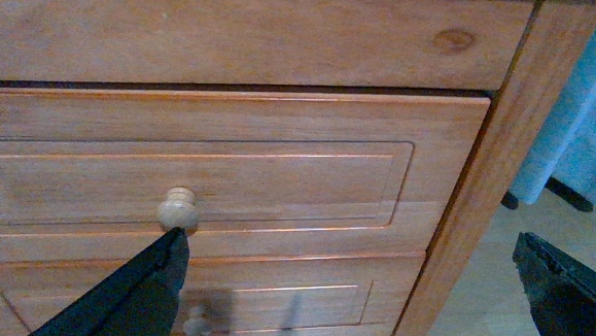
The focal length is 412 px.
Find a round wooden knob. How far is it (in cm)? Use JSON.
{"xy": [177, 207], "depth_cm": 25.3}
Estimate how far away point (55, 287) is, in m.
0.311
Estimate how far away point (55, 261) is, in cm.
29.2
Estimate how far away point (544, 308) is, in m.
0.090
